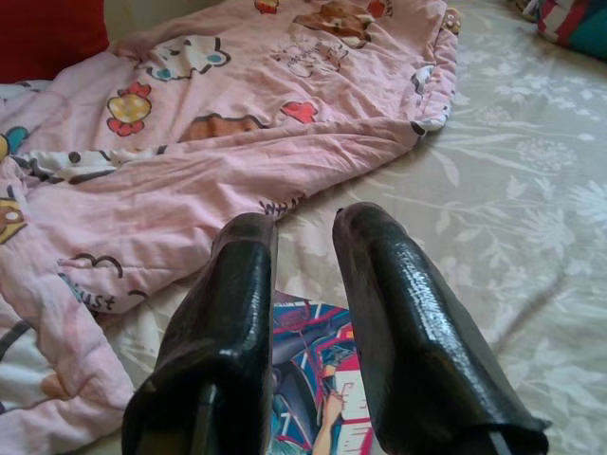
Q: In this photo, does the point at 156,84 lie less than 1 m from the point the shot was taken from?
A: yes
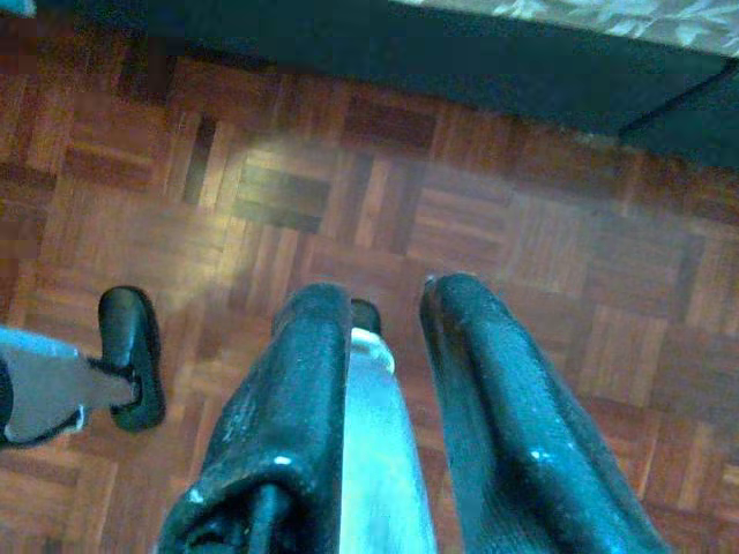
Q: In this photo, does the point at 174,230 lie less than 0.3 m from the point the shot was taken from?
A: no
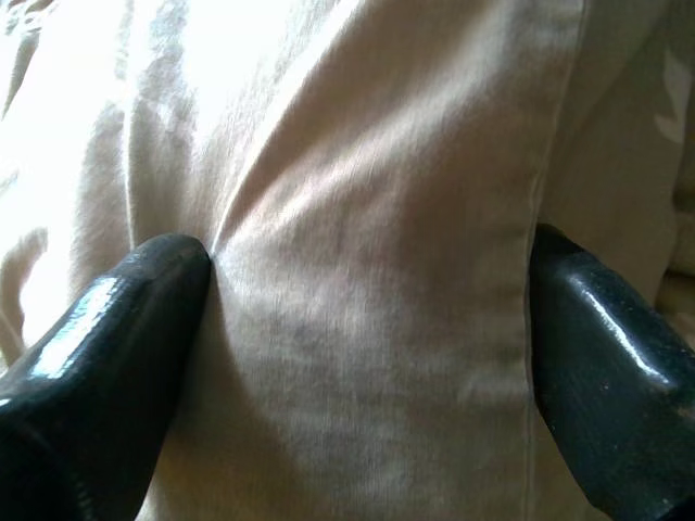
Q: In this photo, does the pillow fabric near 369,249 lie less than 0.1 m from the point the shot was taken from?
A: yes
